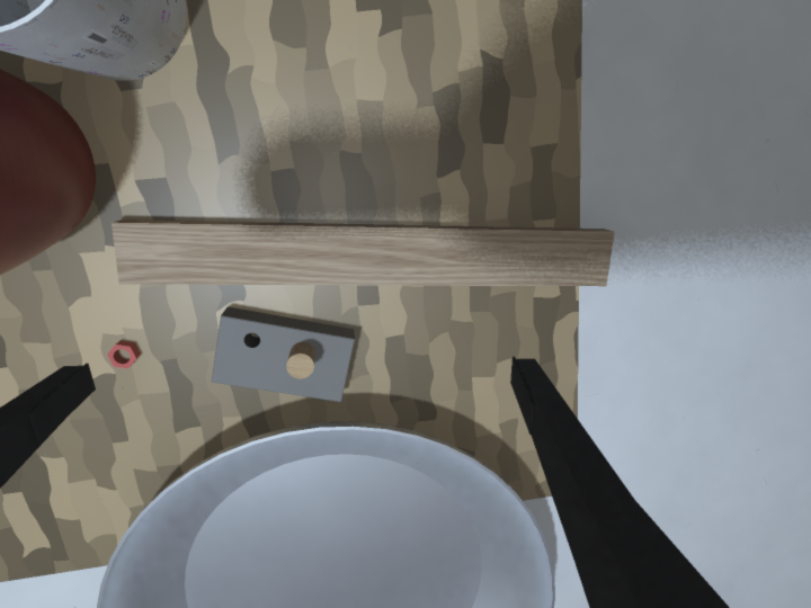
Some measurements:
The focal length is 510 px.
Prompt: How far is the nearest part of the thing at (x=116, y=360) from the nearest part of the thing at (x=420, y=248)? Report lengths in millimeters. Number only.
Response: 35

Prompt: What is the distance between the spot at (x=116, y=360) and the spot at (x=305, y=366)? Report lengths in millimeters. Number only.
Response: 105

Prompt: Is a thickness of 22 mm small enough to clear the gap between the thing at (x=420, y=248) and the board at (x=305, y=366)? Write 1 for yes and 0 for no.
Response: 0

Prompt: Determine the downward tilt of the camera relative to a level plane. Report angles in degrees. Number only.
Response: 72

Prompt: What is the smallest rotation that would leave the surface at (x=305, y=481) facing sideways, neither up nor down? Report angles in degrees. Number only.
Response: 90

